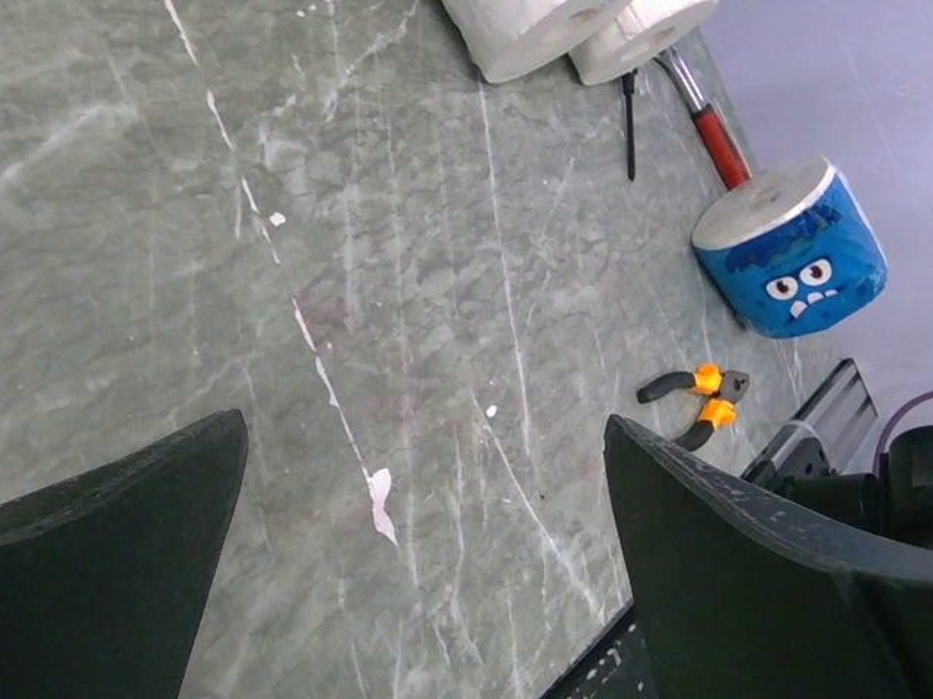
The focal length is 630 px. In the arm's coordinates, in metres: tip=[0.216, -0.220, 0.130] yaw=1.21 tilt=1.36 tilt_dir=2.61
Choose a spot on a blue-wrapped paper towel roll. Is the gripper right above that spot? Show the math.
Blue-wrapped paper towel roll: pixel (786, 243)
Going straight down, the gripper lands at: (228, 496)
Gap right in the image: about 0.348 m
Gap up in the image: about 0.216 m
Image right, in the arm's axes = (cos(yaw), sin(yaw)) = (cos(1.21), sin(1.21)) = (0.353, 0.936)
Image up, in the arm's axes = (-sin(yaw), cos(yaw)) = (-0.936, 0.353)
Move = gap right * image right + gap up * image up = 0.348 * (0.353, 0.936) + 0.216 * (-0.936, 0.353) = (-0.079, 0.402) m
Target = tip + move = (0.216, -0.220) + (-0.079, 0.402) = (0.137, 0.182) m
Length of the move = sqrt((-0.079)^2 + 0.402^2) = 0.410 m
Lined up (within 0.02 m)? 0.410 >= 0.02, so no
